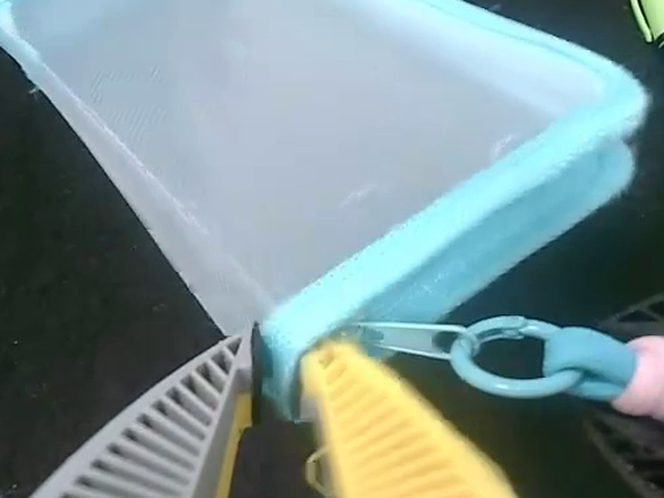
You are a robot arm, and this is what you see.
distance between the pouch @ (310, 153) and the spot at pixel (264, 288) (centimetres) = 5.5
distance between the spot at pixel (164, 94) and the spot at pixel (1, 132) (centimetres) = 7.6
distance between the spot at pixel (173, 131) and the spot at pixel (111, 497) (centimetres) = 16.5
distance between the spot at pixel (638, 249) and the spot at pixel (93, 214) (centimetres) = 21.1
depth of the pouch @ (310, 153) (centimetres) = 21.9
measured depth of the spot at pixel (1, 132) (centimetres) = 25.1
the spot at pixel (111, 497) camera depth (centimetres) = 8.2
